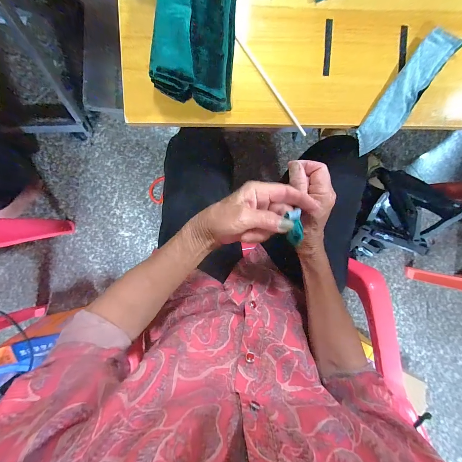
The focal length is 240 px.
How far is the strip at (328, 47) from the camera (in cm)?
33.7
